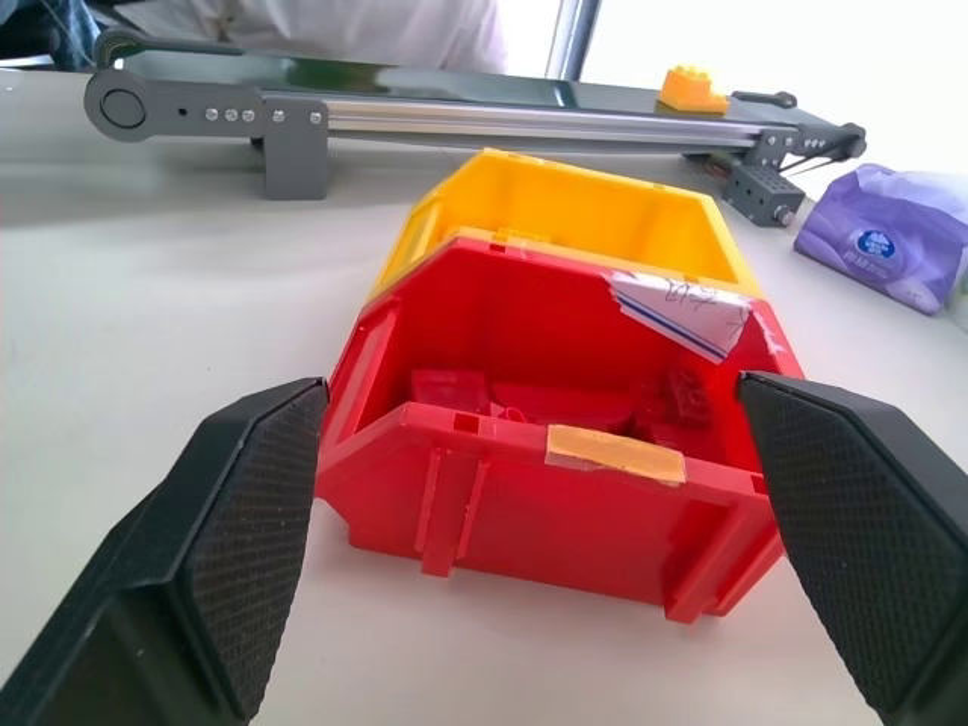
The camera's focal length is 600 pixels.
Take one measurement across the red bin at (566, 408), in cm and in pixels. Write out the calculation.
Real size: about 12.0 cm
Endpoints: (534, 579), (594, 266)
Apparent size = sqrt((594 - 534)^2 + (579 - 266)^2) = 319 px
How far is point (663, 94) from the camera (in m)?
0.583
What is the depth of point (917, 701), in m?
0.063
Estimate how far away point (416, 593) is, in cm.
19.7
